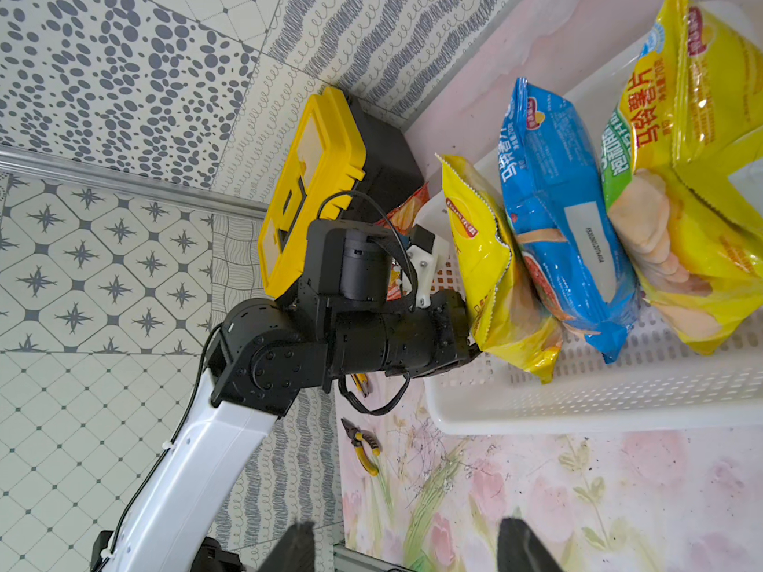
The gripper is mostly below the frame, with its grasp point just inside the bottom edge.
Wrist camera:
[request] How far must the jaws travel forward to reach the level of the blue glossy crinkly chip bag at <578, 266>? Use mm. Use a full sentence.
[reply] Along the tool axis, the blue glossy crinkly chip bag at <578, 266> sits beyond the tool tip by 157 mm.
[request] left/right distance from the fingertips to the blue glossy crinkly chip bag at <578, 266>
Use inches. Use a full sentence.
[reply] Relative to the jaws, the side-to-side position of the blue glossy crinkly chip bag at <578, 266> is 4.0 in to the right.
